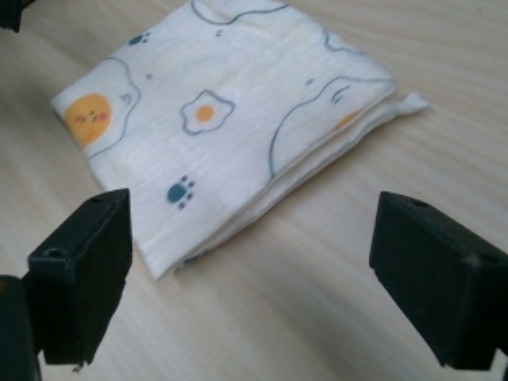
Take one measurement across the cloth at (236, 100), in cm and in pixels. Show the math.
Actual size ≈ 14.8 cm
Edges: (106, 188), (334, 35)
Size in the image = sqrt((334 - 106)^2 + (188 - 35)^2) = 275 px
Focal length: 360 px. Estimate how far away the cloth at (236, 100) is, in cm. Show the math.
Distance from the camera = focal length * actual size / size in the image = 360 * 14.8 / 275 = 19.4 cm
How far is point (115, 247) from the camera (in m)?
0.08
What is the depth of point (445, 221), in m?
0.08
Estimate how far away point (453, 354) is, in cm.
6.9
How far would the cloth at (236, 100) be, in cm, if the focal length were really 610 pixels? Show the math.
Distance from the camera = focal length * actual size / size in the image = 610 * 14.8 / 275 = 32.8 cm
